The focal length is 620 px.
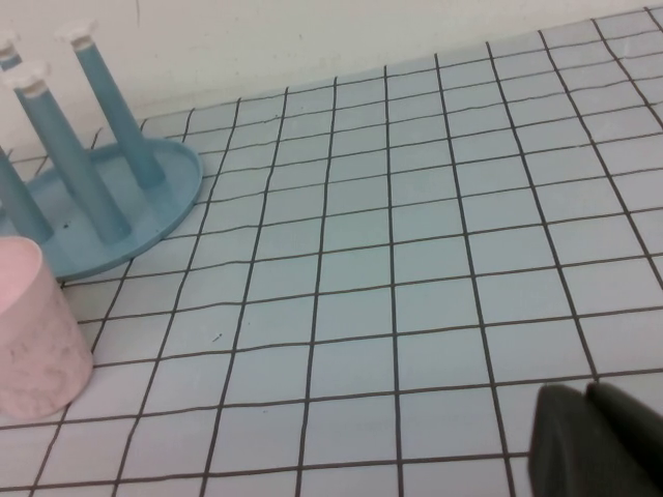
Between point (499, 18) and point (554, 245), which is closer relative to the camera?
point (554, 245)

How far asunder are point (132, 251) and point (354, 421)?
0.196 metres

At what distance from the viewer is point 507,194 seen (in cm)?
38.3

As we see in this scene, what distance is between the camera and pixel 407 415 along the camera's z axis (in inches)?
11.24

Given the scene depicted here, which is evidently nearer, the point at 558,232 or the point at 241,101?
the point at 558,232

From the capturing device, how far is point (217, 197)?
1.453 feet

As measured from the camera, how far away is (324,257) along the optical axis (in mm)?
375

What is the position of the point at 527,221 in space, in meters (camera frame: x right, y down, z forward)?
(0.118, -0.020, 0.362)

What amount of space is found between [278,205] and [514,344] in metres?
0.188

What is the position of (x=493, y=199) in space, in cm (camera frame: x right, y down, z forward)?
(10.4, -3.5, 38.2)

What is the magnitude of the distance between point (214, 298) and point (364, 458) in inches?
5.48

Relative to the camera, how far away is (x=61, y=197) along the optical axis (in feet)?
1.542

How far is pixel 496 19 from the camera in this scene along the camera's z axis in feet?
1.695

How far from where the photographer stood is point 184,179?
460 mm

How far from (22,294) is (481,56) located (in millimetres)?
392

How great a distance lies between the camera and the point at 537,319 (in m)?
0.310

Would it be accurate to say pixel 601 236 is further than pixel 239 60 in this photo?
No

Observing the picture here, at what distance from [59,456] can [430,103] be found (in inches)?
13.56

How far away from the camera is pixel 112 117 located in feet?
1.393

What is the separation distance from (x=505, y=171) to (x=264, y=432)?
224mm

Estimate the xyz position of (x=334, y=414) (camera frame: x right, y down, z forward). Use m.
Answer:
(0.005, 0.074, 0.294)
